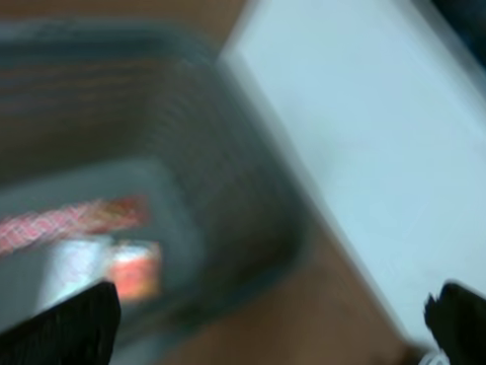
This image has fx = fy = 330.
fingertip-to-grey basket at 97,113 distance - 397 mm
